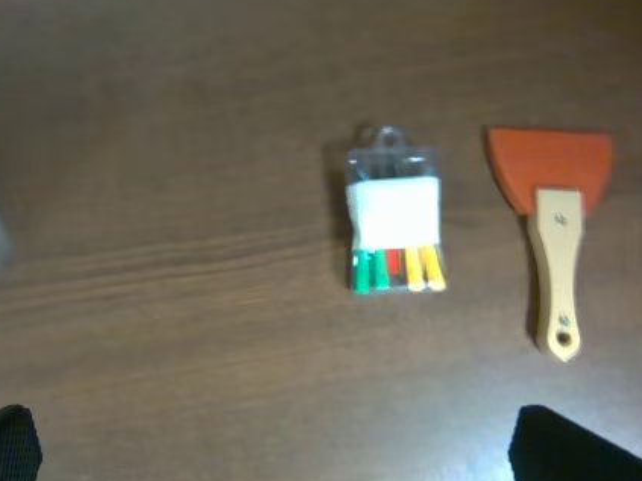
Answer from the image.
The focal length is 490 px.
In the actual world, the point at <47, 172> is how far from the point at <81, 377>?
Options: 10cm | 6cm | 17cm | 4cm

17cm

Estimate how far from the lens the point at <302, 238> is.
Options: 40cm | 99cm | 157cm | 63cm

40cm

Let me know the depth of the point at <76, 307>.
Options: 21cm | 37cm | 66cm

37cm

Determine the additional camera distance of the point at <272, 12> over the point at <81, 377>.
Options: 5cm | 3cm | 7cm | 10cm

7cm

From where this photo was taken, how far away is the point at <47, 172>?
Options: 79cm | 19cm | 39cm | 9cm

39cm

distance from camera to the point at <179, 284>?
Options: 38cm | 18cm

38cm

